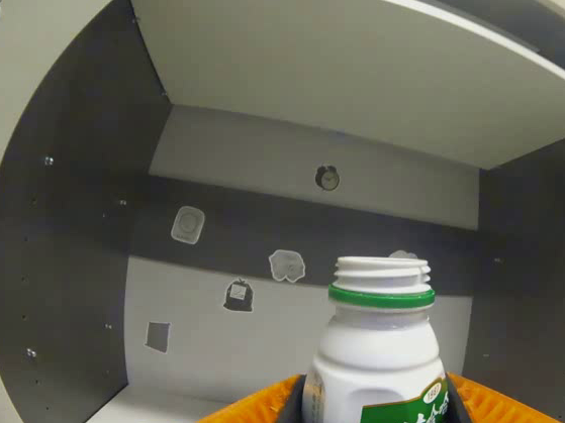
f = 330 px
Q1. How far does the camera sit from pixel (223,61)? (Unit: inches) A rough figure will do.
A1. 12 inches

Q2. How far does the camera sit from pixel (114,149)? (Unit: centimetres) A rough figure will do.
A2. 30 centimetres

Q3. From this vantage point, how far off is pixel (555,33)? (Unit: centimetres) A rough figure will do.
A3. 25 centimetres

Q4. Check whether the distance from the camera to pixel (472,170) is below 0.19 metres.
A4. No

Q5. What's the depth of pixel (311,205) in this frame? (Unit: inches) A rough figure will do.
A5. 16 inches

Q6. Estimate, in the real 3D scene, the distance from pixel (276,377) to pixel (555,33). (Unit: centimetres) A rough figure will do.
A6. 65 centimetres

